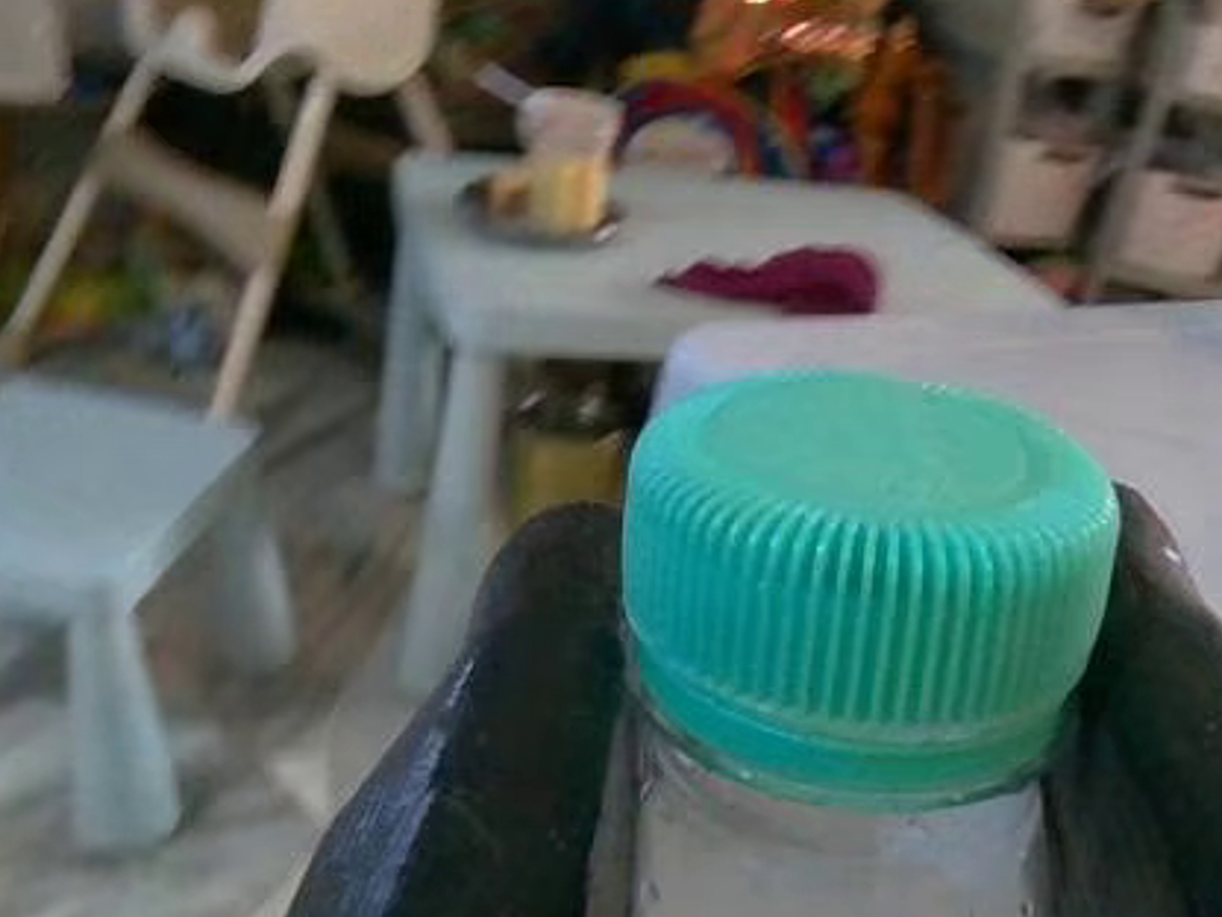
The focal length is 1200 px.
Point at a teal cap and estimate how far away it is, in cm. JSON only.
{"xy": [868, 559], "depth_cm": 6.4}
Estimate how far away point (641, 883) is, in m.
0.08
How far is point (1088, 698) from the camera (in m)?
0.07
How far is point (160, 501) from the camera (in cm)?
103.1
